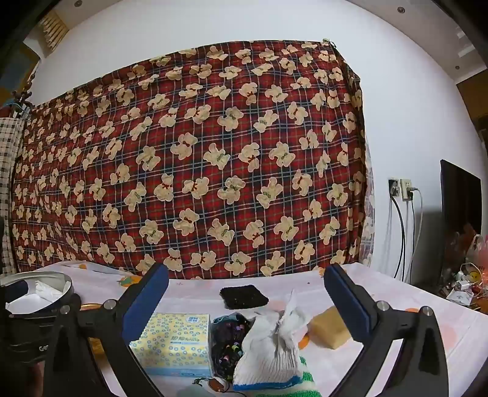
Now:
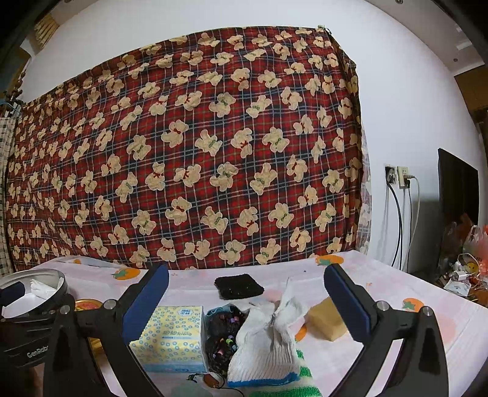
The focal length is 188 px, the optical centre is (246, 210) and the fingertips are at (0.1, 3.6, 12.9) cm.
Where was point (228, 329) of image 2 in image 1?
[234, 336]
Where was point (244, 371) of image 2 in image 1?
[249, 375]
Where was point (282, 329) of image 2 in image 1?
[286, 336]
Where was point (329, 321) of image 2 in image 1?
[332, 330]
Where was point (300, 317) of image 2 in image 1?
[303, 325]
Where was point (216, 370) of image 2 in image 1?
[221, 375]
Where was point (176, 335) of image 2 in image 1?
[184, 340]
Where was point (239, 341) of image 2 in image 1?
[245, 347]
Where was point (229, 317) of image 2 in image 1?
[235, 325]
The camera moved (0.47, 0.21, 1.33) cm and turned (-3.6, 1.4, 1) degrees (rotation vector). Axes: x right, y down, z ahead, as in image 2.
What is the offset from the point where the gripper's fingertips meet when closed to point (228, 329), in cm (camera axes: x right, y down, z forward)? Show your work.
Match in image 1: (234, 336)
Lens distortion: too large to triangulate
Estimated depth ≈ 21.0 cm
Right of the camera ≈ -2.3 cm
Down from the camera ≈ 15.5 cm
Offset = (right, down, depth) − fingertips = (-2.3, 15.5, 21.0) − (0.1, 3.6, 12.9) = (-2.4, 11.9, 8.1) cm
Between the fingers? no
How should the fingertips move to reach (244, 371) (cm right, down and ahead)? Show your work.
Match in image 1: (249, 375)
Lens distortion: too large to triangulate
Estimated depth ≈ 13.5 cm
Right of the camera ≈ -0.2 cm
Down from the camera ≈ 15.8 cm
Offset = (right, down, depth) − fingertips = (-0.2, 15.8, 13.5) − (0.1, 3.6, 12.9) = (-0.3, 12.2, 0.6) cm
Between the fingers? no
